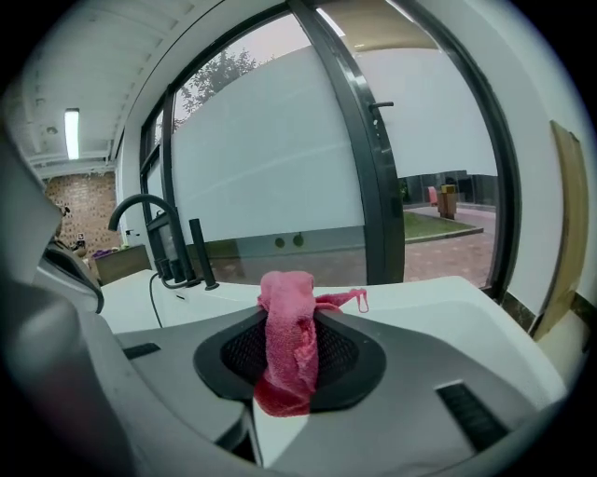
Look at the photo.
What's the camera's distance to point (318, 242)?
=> 73.8 centimetres.
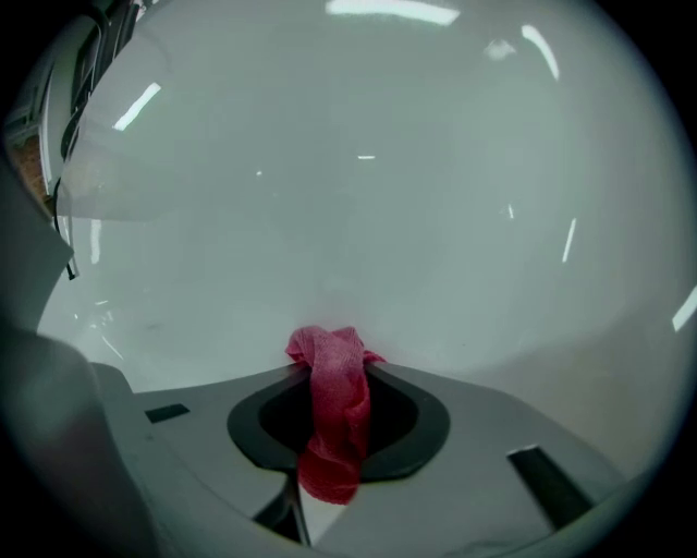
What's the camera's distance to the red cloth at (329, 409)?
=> 7.4 centimetres.
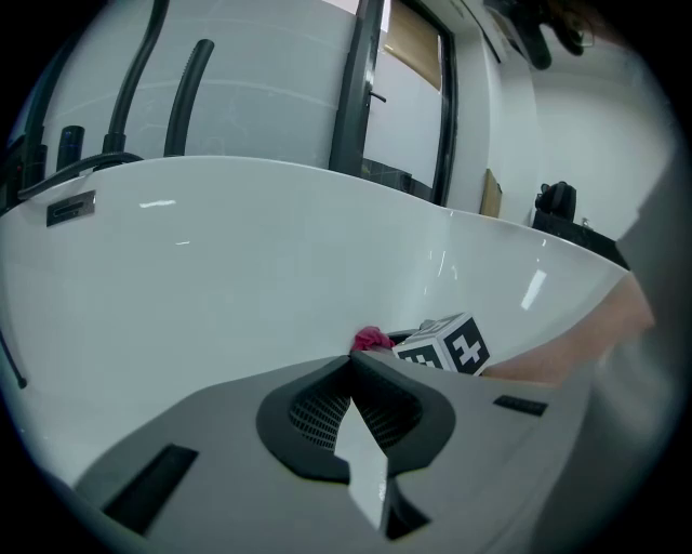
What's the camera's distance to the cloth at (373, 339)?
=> 27.2 centimetres.
